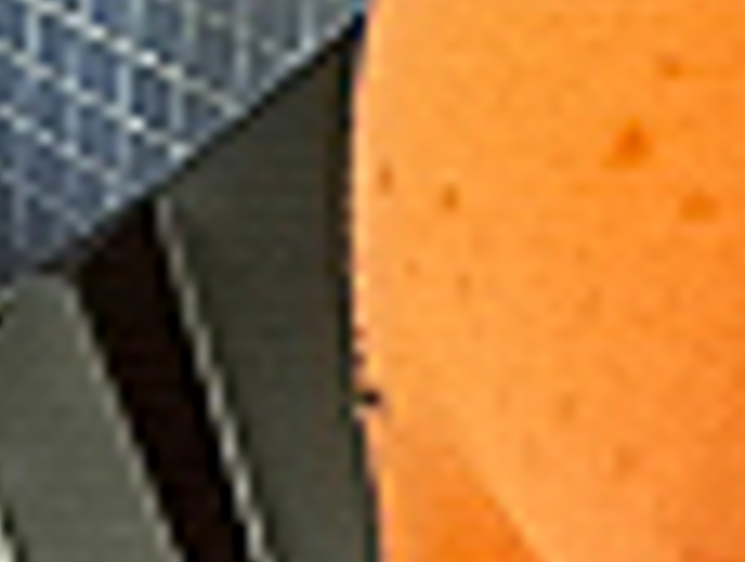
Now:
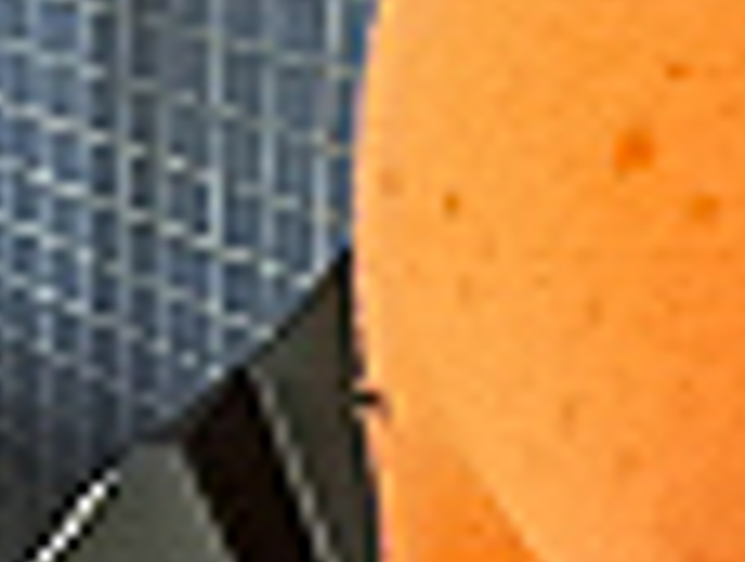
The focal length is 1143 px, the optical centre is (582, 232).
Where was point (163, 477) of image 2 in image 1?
[57, 319]
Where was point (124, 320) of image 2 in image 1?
[20, 111]
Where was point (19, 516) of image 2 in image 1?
out of view
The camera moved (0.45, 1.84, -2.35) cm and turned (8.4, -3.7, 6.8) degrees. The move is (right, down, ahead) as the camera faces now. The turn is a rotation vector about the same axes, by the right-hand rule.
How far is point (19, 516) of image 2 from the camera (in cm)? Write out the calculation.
In image 1: out of view, so can't triangulate
Depth ≈ 108.7 cm
